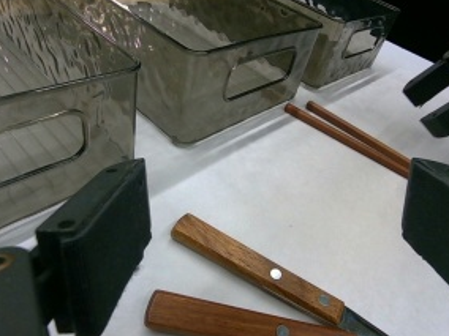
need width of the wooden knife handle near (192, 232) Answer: Around 0.014 meters across.
